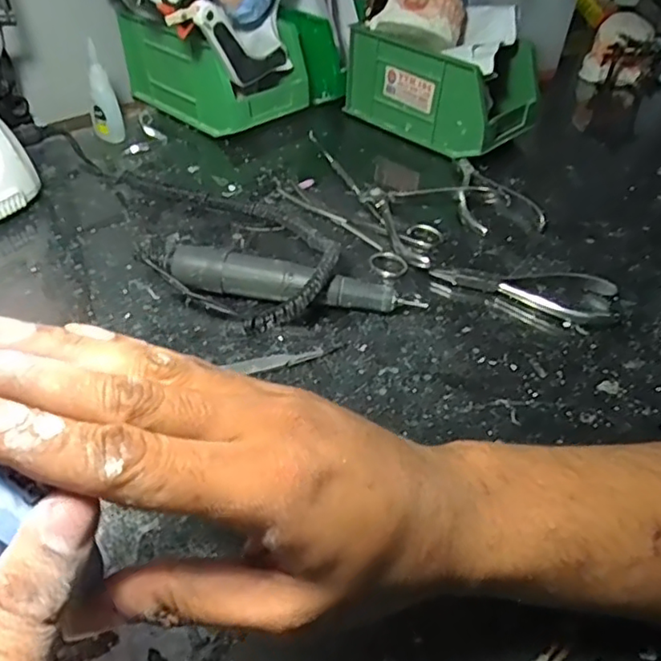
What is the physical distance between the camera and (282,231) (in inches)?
18.20

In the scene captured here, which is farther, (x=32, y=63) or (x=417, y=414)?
(x=32, y=63)

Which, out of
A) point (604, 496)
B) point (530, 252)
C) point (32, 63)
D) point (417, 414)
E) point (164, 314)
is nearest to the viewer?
point (604, 496)

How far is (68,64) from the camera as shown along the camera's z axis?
23.24 inches

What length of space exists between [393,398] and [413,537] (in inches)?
6.04

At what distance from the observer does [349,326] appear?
0.39 metres

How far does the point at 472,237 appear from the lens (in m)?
0.47

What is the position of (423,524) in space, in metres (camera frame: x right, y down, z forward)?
(0.030, 0.064, 0.197)

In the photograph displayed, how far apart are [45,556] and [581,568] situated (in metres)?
0.17

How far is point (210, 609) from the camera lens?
0.596 ft

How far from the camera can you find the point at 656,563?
0.22 m

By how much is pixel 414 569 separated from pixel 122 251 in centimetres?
33.2

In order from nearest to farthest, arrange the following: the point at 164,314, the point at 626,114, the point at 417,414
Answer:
the point at 417,414 < the point at 164,314 < the point at 626,114

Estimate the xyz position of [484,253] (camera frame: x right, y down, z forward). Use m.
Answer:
(0.118, -0.059, 0.457)

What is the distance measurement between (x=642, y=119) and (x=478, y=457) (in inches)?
27.54

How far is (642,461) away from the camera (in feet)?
0.78

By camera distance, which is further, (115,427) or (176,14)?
(176,14)

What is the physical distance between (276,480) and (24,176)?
39.1cm

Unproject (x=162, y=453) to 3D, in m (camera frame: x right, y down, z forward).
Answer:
(-0.046, 0.034, 0.164)

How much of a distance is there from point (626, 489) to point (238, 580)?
0.15 m

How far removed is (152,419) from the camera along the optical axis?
17.2 cm

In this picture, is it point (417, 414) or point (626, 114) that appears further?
point (626, 114)

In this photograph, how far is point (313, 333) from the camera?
1.247 ft
